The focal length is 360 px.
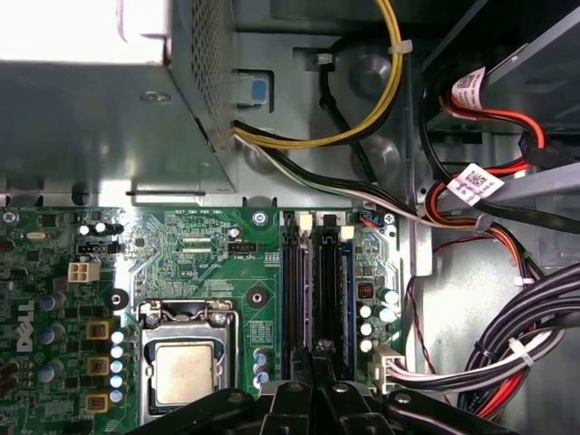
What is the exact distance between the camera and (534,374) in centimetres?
22.5

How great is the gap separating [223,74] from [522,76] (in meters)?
0.121

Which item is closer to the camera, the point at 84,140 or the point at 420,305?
the point at 84,140

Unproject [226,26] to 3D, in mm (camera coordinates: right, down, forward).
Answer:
(-26, -83, 151)

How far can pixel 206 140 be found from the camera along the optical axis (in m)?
0.103

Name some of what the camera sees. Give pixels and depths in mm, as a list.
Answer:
- motherboard (198,254): 197 mm
- ram (324,289): 192 mm

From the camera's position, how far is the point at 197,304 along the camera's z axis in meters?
0.194

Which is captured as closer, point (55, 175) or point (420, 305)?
point (55, 175)

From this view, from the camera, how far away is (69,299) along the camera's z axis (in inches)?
7.49

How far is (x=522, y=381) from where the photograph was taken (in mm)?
150

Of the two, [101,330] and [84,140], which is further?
[101,330]

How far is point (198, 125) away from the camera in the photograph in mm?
90

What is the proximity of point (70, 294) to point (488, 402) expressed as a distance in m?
0.209

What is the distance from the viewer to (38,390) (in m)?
0.186

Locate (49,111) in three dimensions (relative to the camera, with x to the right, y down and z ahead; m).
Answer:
(-0.054, -0.025, 0.080)

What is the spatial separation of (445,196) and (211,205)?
4.93 inches

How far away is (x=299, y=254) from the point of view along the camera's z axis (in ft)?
0.641

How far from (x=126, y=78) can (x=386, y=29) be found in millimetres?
197
